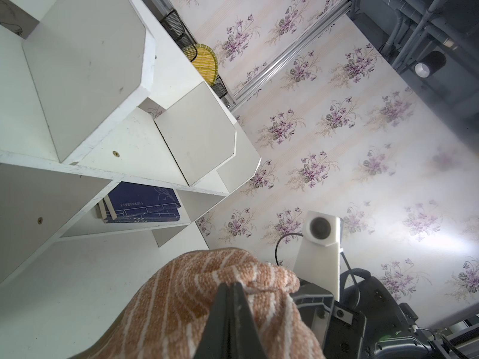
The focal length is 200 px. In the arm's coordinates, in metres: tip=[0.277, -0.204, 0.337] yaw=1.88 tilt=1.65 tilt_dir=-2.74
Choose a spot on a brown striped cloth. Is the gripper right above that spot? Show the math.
Brown striped cloth: pixel (165, 329)
Where the gripper would land: (202, 309)
Gap right in the image ≈ -0.008 m
Gap up in the image ≈ -0.007 m
Image right, in the arm's axes = (cos(yaw), sin(yaw)) = (cos(1.88), sin(1.88)) = (-0.304, 0.953)
Image up, in the arm's axes = (-sin(yaw), cos(yaw)) = (-0.953, -0.304)
Move = gap right · image right + gap up · image up = -0.008 · (-0.304, 0.953) + (-0.007) · (-0.953, -0.304) = (0.009, -0.005) m
Target = tip + move = (0.277, -0.204) + (0.009, -0.005) = (0.286, -0.209) m
Length of the move = √(0.009² + (-0.005)²) = 0.010 m
Lined up (within 0.02 m)? 0.010 < 0.02, so yes
